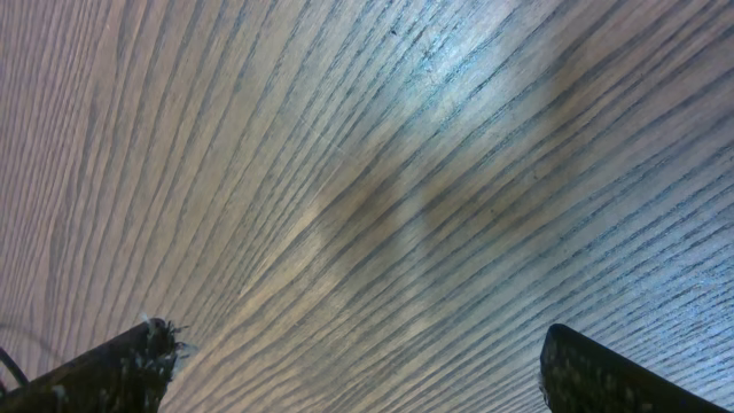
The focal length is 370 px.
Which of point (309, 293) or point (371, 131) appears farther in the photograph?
point (309, 293)

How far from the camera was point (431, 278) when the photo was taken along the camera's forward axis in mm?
148

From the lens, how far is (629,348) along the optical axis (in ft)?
0.424

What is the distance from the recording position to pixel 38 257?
0.250m

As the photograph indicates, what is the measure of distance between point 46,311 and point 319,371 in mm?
225

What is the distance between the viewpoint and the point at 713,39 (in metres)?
0.096

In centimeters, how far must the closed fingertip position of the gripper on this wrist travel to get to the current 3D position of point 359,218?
6.3

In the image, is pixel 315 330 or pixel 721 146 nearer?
pixel 721 146

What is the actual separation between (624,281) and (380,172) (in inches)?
3.58

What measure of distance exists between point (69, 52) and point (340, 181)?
0.151 m

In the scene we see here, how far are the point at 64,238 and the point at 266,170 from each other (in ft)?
0.545

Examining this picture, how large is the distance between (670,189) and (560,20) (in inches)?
2.36

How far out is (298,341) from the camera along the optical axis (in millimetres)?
186

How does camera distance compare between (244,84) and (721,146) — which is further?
(244,84)

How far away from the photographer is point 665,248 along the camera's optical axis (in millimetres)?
115

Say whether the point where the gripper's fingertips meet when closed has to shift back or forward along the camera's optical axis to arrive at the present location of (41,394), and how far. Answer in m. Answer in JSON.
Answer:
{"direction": "back", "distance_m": 0.035}

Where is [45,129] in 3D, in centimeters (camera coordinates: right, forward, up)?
(-17.5, 20.3, 4.2)

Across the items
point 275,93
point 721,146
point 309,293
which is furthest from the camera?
point 309,293

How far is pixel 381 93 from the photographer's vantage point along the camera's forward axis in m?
0.131

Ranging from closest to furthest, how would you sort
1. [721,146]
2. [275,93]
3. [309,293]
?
[721,146] < [275,93] < [309,293]

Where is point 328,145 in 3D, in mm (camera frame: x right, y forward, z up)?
(-14, 145, 23)

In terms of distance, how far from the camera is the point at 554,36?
0.353 ft

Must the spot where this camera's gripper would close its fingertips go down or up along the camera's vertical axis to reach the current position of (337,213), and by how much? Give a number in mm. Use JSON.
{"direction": "up", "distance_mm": 31}

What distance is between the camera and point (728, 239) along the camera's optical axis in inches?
4.29

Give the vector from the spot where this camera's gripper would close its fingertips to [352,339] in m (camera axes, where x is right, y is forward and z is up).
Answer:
(-0.005, 0.078, -0.028)

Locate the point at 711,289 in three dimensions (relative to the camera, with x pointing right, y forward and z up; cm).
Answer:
(10.8, 11.5, -2.6)

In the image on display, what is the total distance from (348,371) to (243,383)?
7.3 cm
